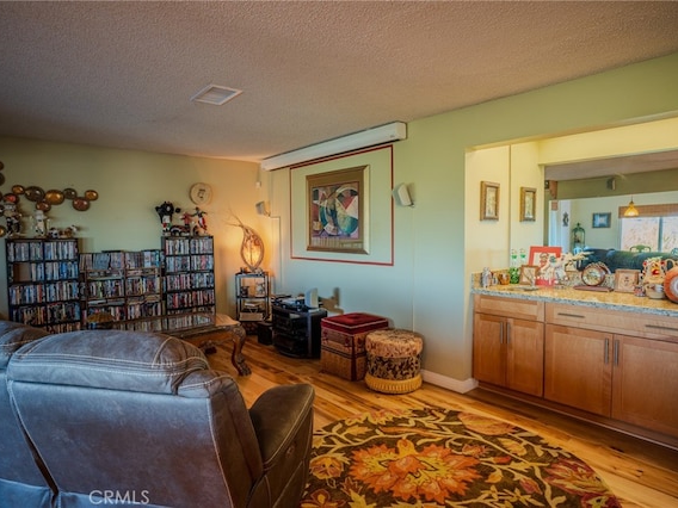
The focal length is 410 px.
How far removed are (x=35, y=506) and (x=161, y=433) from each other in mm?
742

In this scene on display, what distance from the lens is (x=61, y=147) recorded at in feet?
14.6

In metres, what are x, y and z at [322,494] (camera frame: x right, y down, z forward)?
(-0.08, 1.24, 2.13)

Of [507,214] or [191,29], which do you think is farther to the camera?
[507,214]

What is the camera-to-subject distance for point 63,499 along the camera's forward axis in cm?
143

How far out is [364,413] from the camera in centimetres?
307

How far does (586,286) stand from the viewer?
11.0ft

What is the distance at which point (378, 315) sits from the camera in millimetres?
4216

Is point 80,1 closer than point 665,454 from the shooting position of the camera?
Yes

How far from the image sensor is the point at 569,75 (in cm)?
266

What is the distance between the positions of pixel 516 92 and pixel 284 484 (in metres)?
2.88

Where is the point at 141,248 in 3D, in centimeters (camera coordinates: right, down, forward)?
(-238, -7, 496)

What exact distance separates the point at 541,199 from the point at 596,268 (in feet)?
3.17

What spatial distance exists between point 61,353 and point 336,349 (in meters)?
2.81

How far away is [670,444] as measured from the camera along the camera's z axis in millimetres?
2546

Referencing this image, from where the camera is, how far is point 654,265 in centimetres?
293

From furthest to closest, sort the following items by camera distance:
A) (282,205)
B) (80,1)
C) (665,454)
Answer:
(282,205)
(665,454)
(80,1)

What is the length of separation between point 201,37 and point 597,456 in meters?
3.26

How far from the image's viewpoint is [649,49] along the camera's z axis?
2289 millimetres

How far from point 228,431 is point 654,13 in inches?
98.9

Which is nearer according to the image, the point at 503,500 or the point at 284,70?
the point at 503,500

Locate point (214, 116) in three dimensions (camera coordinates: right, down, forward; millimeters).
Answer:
(-1060, -1170, 3494)

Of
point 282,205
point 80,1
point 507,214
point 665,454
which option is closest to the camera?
point 80,1
